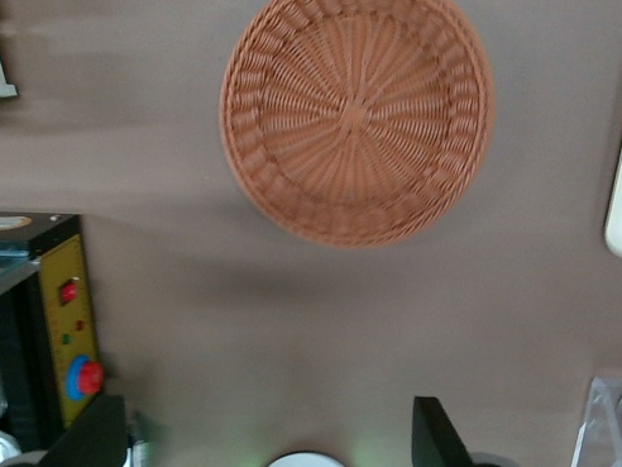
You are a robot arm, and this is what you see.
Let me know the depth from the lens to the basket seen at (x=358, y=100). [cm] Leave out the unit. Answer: 56.3
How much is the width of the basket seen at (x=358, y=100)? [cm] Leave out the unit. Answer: 29.2
